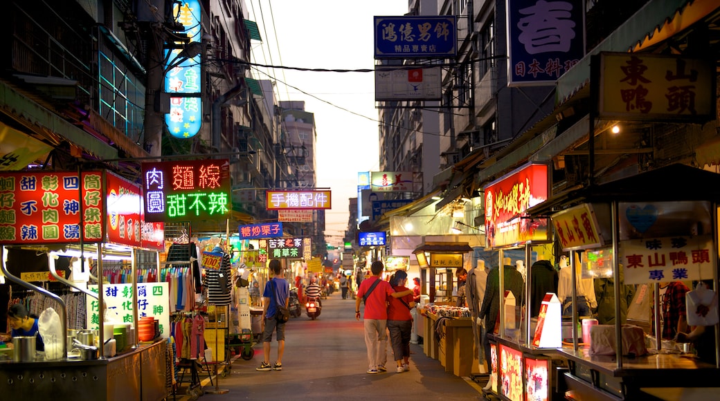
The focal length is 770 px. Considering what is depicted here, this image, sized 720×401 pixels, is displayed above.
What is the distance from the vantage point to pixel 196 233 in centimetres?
2206

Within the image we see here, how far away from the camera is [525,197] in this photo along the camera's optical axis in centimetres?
937

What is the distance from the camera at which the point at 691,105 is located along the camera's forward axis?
694cm

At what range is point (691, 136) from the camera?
30.5ft

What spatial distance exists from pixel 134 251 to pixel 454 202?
35.7 feet

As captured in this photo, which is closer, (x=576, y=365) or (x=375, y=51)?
(x=576, y=365)

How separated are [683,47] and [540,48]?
21.8ft

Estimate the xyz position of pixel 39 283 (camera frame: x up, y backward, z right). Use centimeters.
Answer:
(-136, -1249, -522)

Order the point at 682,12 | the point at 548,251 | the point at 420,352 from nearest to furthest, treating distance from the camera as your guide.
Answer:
1. the point at 682,12
2. the point at 548,251
3. the point at 420,352

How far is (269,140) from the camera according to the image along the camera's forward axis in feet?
226

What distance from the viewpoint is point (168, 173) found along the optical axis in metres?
12.0

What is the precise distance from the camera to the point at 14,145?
28.1 feet

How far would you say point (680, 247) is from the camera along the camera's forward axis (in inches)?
259

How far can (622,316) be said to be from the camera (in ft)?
37.2

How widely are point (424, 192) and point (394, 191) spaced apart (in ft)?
8.55

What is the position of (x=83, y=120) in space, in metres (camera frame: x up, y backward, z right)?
(1.24, -11.88, -4.29)

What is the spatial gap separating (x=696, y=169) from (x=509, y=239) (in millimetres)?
3817

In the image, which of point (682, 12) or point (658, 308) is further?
point (658, 308)

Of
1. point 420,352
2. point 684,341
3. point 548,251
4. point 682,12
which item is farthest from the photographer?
point 420,352

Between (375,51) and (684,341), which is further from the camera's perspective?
(375,51)

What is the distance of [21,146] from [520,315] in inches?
281

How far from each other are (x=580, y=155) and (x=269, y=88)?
2479 inches

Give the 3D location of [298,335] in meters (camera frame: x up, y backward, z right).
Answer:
(-4.37, -24.75, -1.98)
